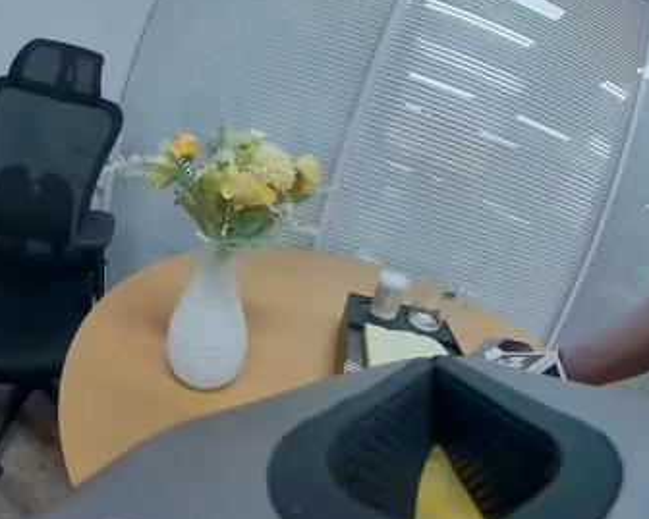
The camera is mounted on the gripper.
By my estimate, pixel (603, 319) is 0.963 metres from the camera.
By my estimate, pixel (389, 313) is 0.527 metres from the camera.
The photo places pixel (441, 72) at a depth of 0.849 metres.
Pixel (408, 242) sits 1.073 metres from the camera.
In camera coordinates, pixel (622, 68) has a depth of 0.611 metres.
